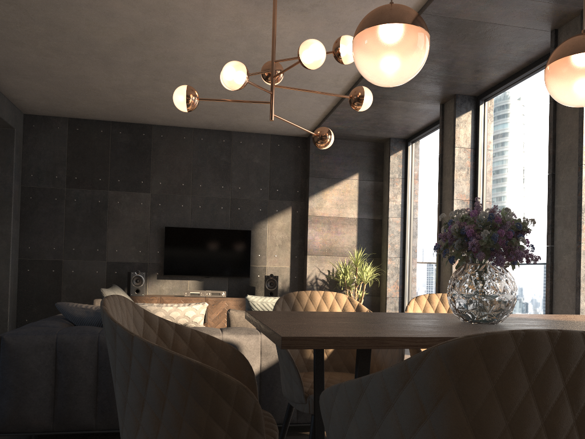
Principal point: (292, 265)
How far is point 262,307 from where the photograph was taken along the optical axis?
3.11 metres

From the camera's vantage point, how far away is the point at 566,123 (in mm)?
4065

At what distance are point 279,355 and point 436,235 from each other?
517cm

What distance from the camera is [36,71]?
5529 millimetres

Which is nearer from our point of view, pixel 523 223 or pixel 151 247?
pixel 523 223

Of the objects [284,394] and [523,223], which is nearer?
[523,223]

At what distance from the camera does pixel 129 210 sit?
7351 mm

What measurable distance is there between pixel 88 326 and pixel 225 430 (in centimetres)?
173

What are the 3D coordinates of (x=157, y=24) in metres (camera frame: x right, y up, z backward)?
(-1.18, 2.10, -4.41)

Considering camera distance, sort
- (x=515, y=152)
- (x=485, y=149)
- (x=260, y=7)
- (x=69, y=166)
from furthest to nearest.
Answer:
(x=69, y=166) > (x=485, y=149) > (x=515, y=152) > (x=260, y=7)

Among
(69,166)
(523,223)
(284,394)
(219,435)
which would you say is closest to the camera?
(219,435)

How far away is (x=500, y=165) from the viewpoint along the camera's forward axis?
5366 mm

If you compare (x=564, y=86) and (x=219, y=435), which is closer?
(x=219, y=435)

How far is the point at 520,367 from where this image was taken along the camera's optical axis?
79cm

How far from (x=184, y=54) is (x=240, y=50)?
580 mm

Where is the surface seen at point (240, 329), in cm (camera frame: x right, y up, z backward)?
(-29, -36, -282)

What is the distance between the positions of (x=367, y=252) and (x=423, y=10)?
169 inches

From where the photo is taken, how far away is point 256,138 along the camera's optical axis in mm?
7731

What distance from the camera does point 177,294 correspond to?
24.5ft

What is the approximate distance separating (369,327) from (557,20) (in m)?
3.90

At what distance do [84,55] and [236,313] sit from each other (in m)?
3.63

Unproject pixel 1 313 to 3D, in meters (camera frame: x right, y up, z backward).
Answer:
(-3.88, -0.64, -6.72)

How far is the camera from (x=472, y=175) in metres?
5.76
